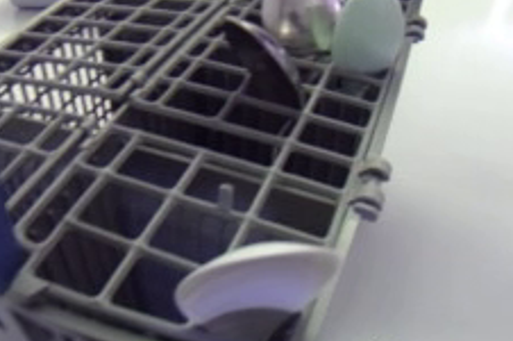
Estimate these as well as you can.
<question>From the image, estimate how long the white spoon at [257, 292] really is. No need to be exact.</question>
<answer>3 centimeters</answer>
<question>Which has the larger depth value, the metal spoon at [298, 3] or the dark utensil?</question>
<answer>the metal spoon</answer>
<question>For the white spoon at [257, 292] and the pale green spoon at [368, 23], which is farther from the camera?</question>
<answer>the pale green spoon</answer>
